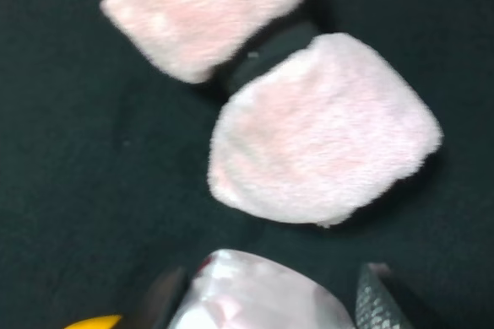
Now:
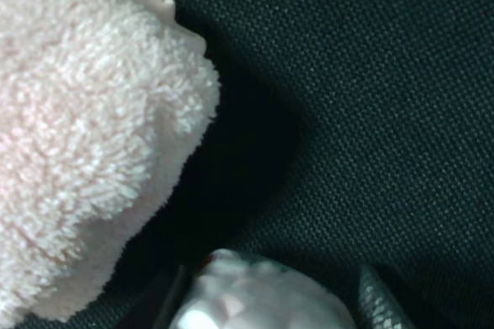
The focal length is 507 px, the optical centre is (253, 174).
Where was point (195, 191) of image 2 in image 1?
hidden
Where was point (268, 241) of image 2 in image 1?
[407, 216]
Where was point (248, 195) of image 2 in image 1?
[402, 190]
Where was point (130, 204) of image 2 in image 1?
[410, 174]
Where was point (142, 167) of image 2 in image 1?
[420, 161]
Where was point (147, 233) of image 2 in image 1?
hidden
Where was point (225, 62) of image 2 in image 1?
hidden
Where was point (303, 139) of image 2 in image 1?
[437, 167]
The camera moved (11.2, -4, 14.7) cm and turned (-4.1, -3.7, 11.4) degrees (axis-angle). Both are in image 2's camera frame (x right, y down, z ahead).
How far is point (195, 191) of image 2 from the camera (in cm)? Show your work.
Match in image 1: hidden, so can't triangulate
Estimated depth ≈ 16.2 cm
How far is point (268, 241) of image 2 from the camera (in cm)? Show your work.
Match in image 1: (407, 216)
Lens distortion: small
Corrected for the turn = (407, 216) rotated by (4.1, 3.7, -11.4) degrees = (445, 145)
Parallax in x = 445 - 268 = 177 px
Pixels from centre = 445 - 253 = 192 px
Depth = (focal length * move right - pixels from centre * move ahead) / parallax = (507 * 11.2 - 192 * 14.7) / 177 = (5678.4 - 2822.4) / 177 = 2856 / 177 = 16.1 cm
